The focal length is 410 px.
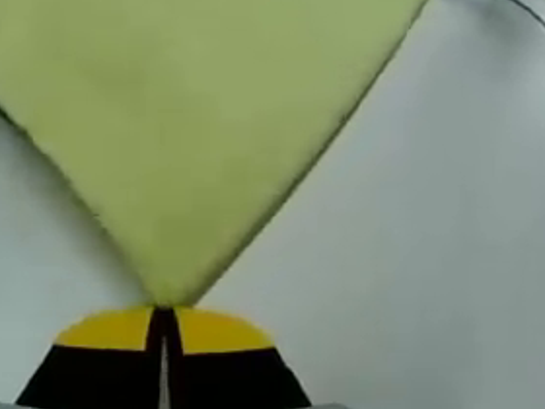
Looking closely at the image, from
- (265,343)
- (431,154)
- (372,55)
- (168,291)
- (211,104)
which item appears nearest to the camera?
(265,343)

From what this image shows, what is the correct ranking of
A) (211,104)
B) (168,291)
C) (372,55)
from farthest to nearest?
(372,55)
(211,104)
(168,291)

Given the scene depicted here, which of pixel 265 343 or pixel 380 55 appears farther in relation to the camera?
pixel 380 55

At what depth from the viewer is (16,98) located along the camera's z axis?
14.3 cm

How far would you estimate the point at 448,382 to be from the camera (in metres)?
0.147

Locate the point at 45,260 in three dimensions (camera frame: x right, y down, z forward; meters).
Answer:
(-0.073, 0.021, 0.122)

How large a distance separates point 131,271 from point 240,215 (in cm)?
4.5

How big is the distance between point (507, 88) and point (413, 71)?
10.3 cm

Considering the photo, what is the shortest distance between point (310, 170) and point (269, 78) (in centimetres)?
5.2

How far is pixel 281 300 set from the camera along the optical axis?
0.472ft

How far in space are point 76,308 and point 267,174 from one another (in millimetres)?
89

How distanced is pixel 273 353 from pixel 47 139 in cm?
11.4

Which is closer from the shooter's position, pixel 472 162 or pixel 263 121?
pixel 263 121

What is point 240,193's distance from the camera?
0.158 m

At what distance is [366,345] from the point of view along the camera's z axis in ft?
0.476

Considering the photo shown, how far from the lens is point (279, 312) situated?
14.2 centimetres

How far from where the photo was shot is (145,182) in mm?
144

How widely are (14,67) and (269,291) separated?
0.144 meters

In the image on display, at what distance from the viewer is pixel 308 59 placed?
21.5 cm

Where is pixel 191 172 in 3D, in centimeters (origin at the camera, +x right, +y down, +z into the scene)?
(-3.0, -1.2, 15.3)

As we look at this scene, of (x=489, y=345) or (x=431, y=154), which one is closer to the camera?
(x=489, y=345)

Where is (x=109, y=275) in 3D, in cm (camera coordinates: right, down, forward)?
(-5.2, 2.5, 12.8)

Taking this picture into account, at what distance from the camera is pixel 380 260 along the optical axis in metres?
0.166
